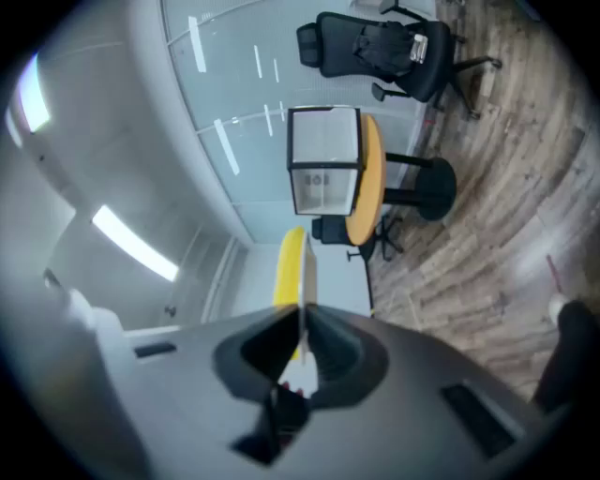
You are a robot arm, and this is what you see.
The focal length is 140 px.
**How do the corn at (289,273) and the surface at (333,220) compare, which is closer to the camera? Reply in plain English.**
Looks like the corn at (289,273).

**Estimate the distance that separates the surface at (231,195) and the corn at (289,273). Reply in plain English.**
Looks like 2.13 m.

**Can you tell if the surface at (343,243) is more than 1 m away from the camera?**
Yes.

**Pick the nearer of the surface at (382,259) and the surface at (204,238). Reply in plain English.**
The nearer one is the surface at (382,259).

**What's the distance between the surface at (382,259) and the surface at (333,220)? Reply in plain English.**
Approximately 0.99 m.

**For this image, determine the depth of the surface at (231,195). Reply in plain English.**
Close to 1.90 m.

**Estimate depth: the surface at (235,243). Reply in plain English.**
2.80 m.

